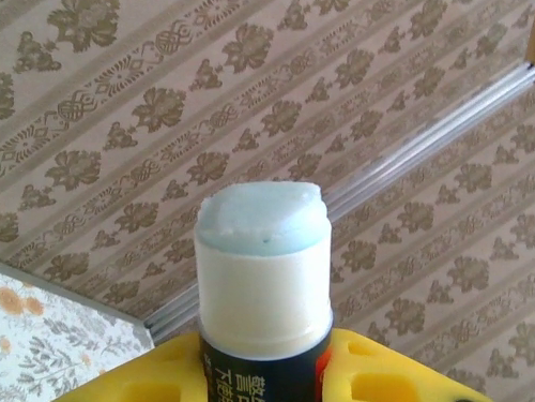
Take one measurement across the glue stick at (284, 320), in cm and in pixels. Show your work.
Real size ≈ 2.4 cm
Endpoints: (200, 321), (332, 320)
Apparent size = √((332 - 200)² + (321 - 320)²) = 132 px
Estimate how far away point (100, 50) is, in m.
0.448
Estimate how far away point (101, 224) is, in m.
0.629
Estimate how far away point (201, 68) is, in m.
0.522
